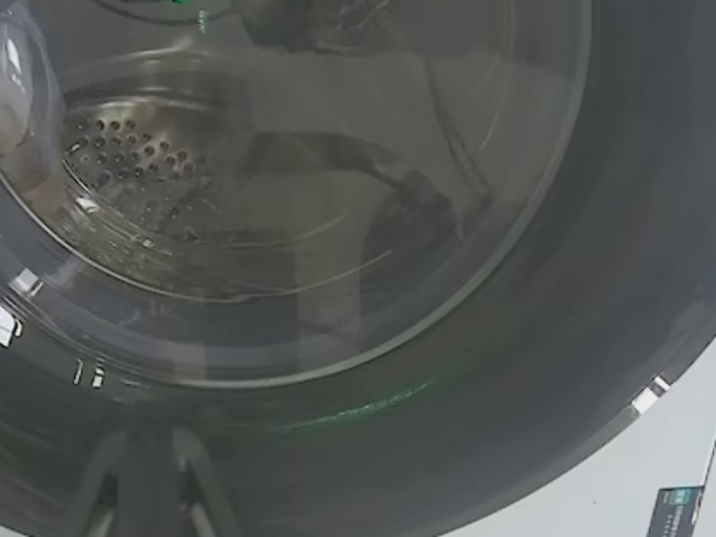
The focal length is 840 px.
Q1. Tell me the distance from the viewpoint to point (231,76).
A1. 41.4 cm

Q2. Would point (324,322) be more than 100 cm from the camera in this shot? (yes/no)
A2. No

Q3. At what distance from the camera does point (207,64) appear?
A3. 41.1 cm

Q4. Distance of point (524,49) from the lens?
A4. 39.4 cm

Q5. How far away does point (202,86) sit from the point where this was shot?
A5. 41.4 cm

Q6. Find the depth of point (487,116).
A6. 40.3 cm

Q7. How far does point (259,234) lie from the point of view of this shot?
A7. 43.0 cm

